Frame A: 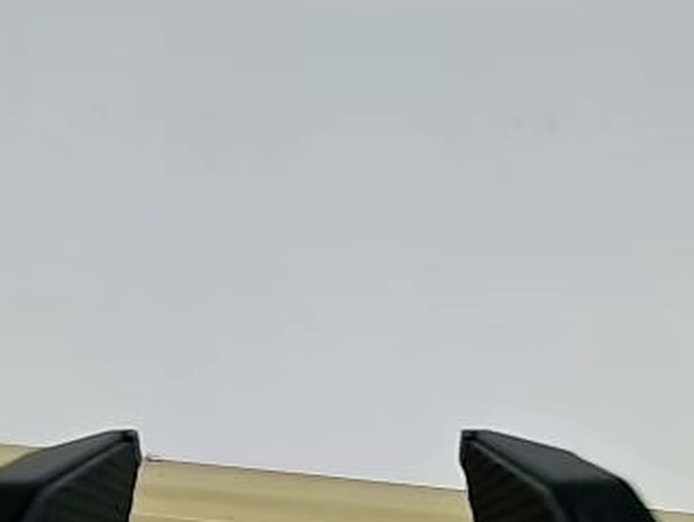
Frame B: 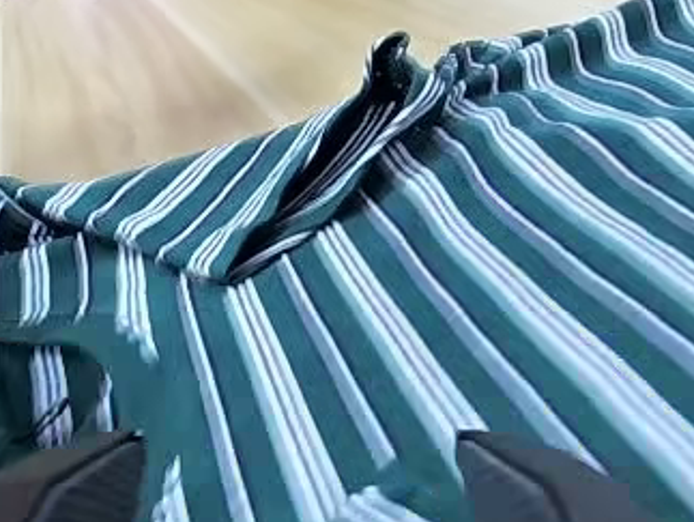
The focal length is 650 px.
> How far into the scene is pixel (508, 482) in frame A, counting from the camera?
about 79 millimeters
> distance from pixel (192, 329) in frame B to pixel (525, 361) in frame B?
about 99 millimeters
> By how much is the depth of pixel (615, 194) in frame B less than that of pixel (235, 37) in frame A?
499 millimeters
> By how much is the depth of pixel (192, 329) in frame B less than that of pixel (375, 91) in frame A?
505 millimeters
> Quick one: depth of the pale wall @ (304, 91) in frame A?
about 707 millimeters
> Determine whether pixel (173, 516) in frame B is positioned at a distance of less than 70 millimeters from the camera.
no
